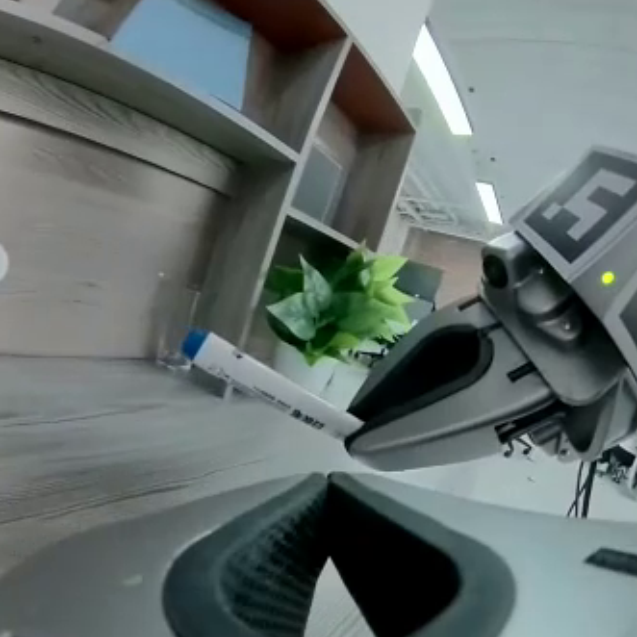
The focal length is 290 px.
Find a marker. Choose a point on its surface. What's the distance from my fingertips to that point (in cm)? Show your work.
Where the fingertips would meet: pixel (342, 454), depth ≈ 11.0 cm
Marker: pixel (268, 383), depth ≈ 13.2 cm
Ahead = object depth - fingertip depth = 13.2 - 11.0 = 2.2 cm
Right of the fingertips ≈ -3.3 cm
Down from the fingertips ≈ -2.4 cm
Straight-line distance = √(ahead² + right² + down²) = √(2.2² + (-3.3)² + (-2.4)²) = 4.6 cm
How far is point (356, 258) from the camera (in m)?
0.45
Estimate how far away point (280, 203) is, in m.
0.35
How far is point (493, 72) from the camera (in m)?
1.66
